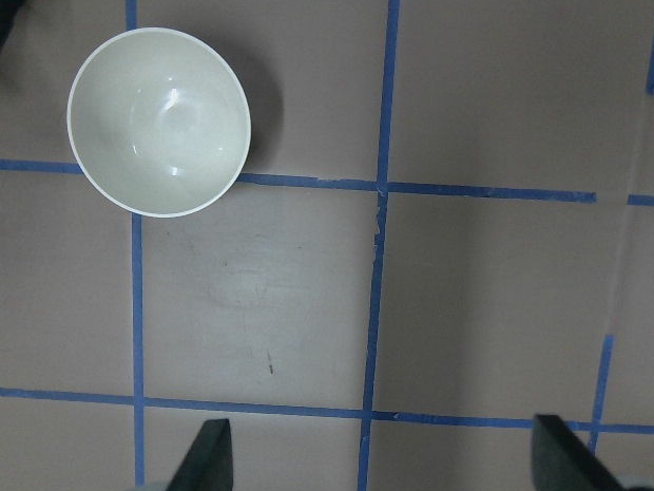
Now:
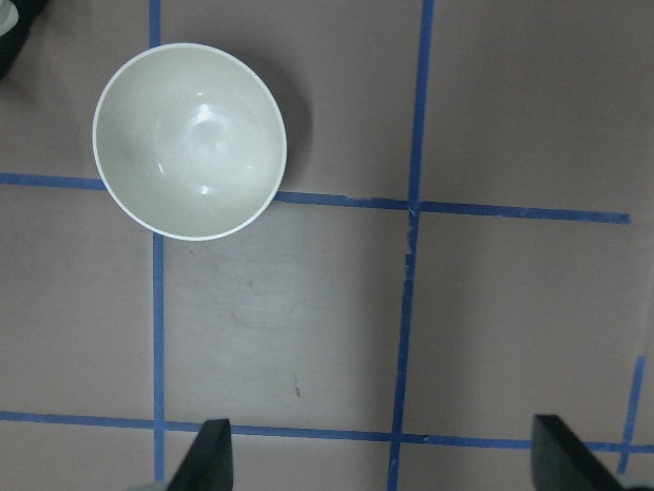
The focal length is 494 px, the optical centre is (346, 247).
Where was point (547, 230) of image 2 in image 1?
[512, 210]
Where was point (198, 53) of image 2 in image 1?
[168, 38]
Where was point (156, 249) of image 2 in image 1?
[134, 231]
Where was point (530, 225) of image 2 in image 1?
[494, 205]
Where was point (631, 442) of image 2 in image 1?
[600, 421]
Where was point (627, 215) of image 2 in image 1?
[593, 194]
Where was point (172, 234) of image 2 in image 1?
[144, 212]
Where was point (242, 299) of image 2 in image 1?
[216, 278]
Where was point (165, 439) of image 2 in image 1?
[144, 415]
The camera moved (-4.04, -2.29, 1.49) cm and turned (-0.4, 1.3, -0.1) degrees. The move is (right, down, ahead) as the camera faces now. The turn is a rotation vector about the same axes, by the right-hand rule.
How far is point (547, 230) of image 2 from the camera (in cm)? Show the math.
In image 1: (512, 210)
Lens distortion: small
Corrected for the turn = (512, 210) rotated by (0.4, -1.3, 0.1) degrees = (500, 207)
Shift in x = 500 - 547 = -47 px
Pixels from centre = 500 - 346 = 154 px
Depth = (focal length * move right - pixels from centre * move ahead) / shift = (494 * (-4.04) - 154 * 1.49) / (-47) = (-1995.76 - 229.46) / (-47) = -2225.22 / (-47) = 47.3 cm
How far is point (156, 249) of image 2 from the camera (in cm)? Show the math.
In image 1: (134, 231)
Lens distortion: small
Corrected for the turn = (134, 231) rotated by (0.4, -1.3, 0.1) degrees = (121, 227)
Shift in x = 121 - 156 = -35 px
Pixels from centre = 121 - 346 = -225 px
Depth = (focal length * move right - pixels from centre * move ahead) / shift = (494 * (-4.04) - (-225) * 1.49) / (-35) = (-1995.76 - (-335.25)) / (-35) = -1660.51 / (-35) = 47.4 cm
